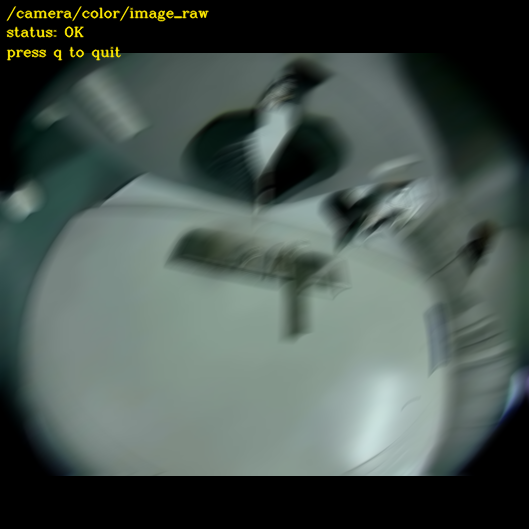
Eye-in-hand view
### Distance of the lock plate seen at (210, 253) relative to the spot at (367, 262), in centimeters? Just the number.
38.0

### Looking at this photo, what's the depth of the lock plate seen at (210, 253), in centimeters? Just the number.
20.9

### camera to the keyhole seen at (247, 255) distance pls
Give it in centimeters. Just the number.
22.1

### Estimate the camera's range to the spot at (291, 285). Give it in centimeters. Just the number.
15.5

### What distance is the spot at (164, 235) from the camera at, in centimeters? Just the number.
21.6

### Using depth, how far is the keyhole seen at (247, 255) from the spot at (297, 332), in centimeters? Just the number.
14.9

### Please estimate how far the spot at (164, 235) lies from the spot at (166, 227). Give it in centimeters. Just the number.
2.2

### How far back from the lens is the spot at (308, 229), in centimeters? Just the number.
40.8

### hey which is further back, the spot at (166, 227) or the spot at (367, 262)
spot at (367, 262)

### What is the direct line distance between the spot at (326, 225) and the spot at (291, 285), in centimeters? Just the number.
41.9

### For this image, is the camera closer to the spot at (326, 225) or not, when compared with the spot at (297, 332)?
nope

